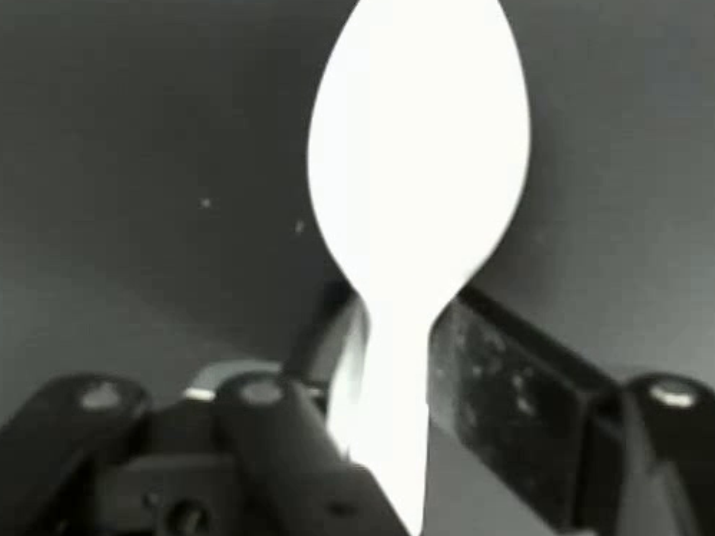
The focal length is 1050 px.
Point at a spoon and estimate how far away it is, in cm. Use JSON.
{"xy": [417, 121], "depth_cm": 15.4}
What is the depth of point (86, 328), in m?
0.173
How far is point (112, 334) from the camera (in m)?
0.173
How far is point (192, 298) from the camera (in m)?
0.171
